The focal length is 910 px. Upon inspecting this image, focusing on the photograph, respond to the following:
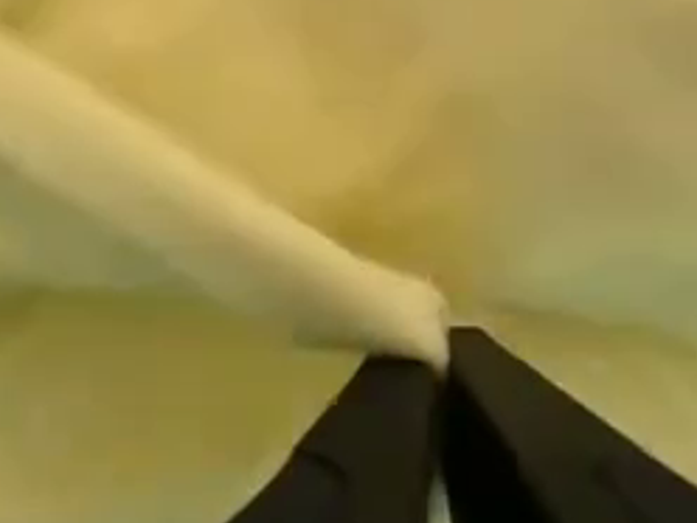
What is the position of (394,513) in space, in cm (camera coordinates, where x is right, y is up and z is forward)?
(0.3, -1.8, 6.6)

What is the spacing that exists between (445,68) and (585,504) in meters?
0.071

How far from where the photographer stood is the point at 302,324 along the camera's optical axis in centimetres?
9.4

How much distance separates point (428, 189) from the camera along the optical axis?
0.422 ft

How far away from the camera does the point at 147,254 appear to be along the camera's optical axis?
9.7 cm

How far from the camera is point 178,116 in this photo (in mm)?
120

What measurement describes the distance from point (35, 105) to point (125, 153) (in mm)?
11

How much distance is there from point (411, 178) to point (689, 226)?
41mm

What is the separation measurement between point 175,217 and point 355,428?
29 millimetres

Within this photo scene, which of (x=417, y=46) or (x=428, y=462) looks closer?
(x=428, y=462)

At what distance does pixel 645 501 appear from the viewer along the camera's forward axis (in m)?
0.067

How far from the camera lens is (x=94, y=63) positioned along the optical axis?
116mm

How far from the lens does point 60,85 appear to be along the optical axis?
0.094 m

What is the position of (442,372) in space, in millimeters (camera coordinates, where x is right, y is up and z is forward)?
(10, -12, 96)

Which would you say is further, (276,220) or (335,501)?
(276,220)

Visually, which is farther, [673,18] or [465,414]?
[673,18]

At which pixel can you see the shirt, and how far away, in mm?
(344, 305), 93 mm

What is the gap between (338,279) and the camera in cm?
9.2
